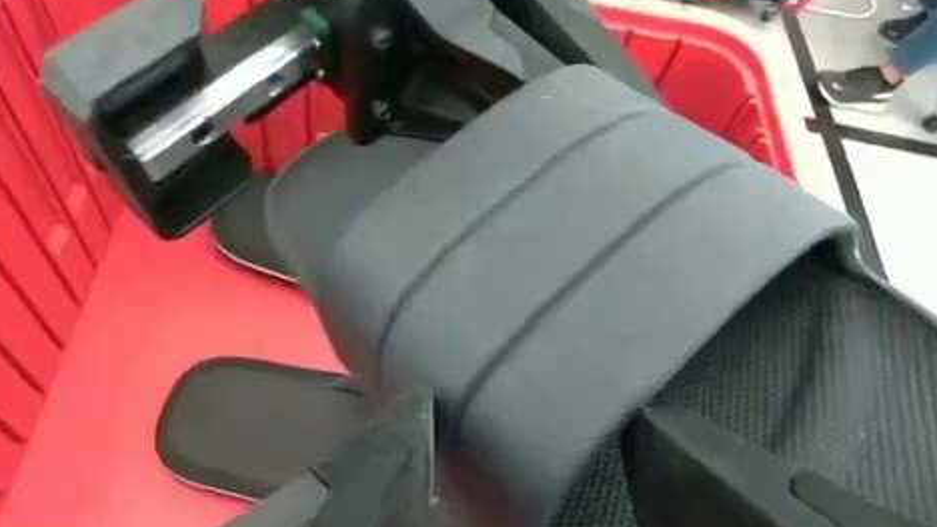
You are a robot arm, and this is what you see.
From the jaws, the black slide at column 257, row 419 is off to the left as seen in the photo.
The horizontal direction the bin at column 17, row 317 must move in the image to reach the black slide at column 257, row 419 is right.
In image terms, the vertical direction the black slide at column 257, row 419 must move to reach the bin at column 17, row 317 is up.
